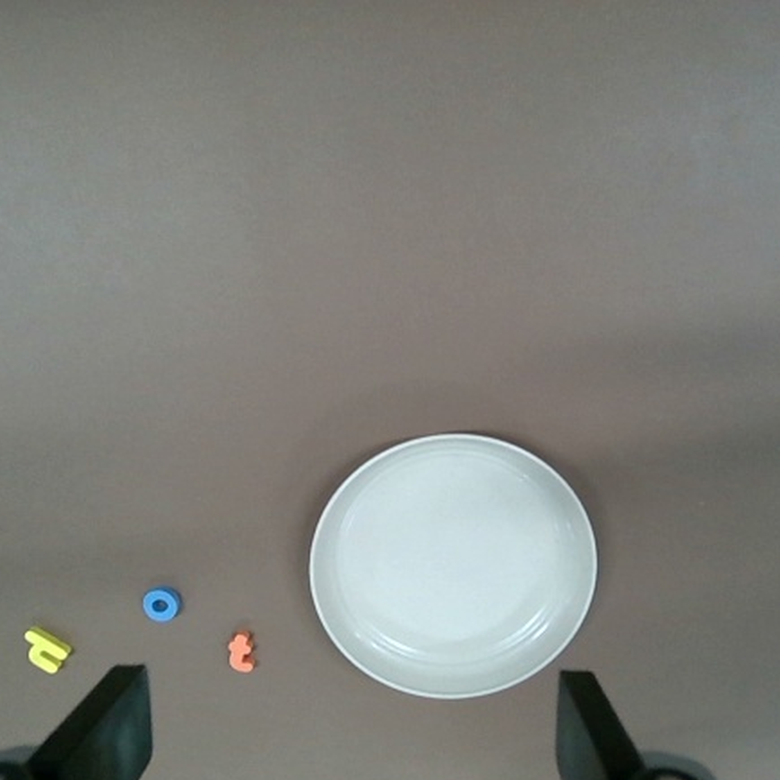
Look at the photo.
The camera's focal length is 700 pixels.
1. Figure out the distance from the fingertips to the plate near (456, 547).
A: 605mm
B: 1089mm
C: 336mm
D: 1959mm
C
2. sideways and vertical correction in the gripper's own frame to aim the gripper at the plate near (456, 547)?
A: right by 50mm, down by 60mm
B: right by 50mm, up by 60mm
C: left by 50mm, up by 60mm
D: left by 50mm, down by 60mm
A
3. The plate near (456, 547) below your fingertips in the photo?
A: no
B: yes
A
